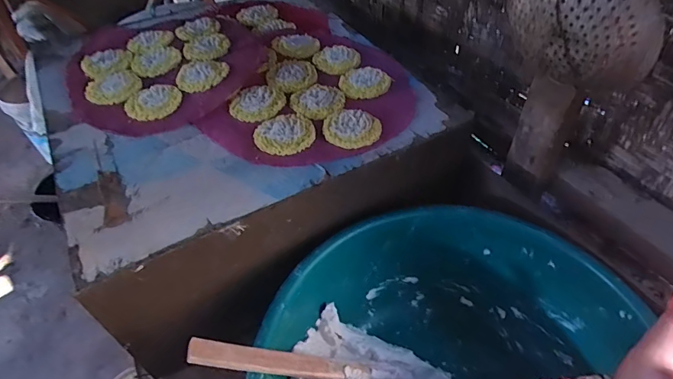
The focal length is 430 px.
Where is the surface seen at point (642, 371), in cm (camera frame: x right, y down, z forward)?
(19.4, 11.6, 26.6)

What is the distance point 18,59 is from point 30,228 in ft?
2.171

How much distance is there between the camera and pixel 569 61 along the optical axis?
0.433m

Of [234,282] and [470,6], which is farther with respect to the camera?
[470,6]

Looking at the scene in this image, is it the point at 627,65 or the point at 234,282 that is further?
the point at 234,282

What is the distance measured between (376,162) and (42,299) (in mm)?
1508

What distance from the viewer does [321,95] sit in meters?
0.631

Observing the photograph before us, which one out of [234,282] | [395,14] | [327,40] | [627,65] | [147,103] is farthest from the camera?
[395,14]

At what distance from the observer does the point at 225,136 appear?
1.905ft

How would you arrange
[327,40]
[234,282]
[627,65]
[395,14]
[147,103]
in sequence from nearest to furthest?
1. [627,65]
2. [234,282]
3. [147,103]
4. [327,40]
5. [395,14]

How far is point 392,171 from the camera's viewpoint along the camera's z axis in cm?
56.2

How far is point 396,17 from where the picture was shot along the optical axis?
0.962 m

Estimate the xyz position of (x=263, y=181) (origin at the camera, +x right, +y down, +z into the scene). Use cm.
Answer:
(-8.9, -1.0, 52.6)

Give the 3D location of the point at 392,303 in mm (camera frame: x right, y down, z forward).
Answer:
(85, 173, 645)

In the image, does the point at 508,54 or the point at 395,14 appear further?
the point at 395,14

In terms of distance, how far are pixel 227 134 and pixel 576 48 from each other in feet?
1.391

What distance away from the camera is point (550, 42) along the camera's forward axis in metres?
0.435

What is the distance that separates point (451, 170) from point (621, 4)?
0.952 ft

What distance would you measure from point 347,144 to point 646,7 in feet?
1.097

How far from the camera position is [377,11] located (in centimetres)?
100.4

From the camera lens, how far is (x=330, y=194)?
53.4 centimetres

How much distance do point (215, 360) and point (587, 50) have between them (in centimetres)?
46.8

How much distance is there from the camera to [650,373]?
0.863 ft
